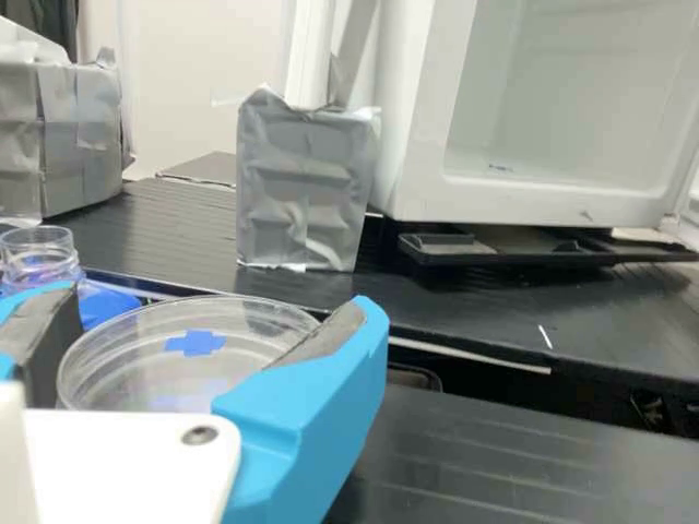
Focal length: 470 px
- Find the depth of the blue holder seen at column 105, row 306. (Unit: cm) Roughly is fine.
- Approximately 27 centimetres.
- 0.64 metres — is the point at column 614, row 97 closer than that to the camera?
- Yes.
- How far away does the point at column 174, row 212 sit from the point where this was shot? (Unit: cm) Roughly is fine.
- Approximately 45 centimetres.
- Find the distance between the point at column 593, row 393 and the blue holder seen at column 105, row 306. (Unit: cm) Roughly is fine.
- Approximately 28 centimetres.
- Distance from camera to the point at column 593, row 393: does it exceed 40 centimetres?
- No.
